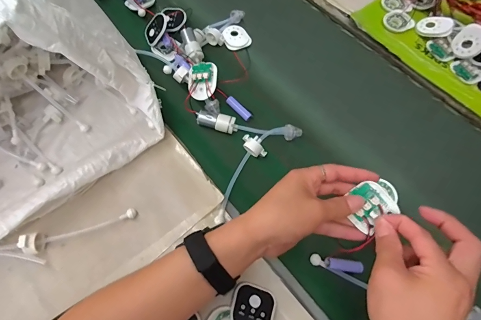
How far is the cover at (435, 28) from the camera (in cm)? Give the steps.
Edges: (415, 26), (454, 26)
Physical size ≈ 7.4 cm
Size in the image = 454 − 415 = 39 px
Focal length ≈ 310 px
Depth = focal length × physical size ÷ size in the image = 310 × 7.4 ÷ 39 = 58.8 cm
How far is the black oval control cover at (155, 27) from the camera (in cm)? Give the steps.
Edges: (167, 16), (148, 44)
Physical size ≈ 6.2 cm
Size in the image = √((167 − 148)² + (44 − 16)²) = 34 px
Depth = focal length × physical size ÷ size in the image = 310 × 6.2 ÷ 34 = 56.5 cm
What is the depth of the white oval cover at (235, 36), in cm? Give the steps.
Edges: (223, 39), (251, 39)
Physical size ≈ 5.4 cm
Size in the image = 251 − 223 = 28 px
Depth = focal length × physical size ÷ size in the image = 310 × 5.4 ÷ 28 = 59.8 cm
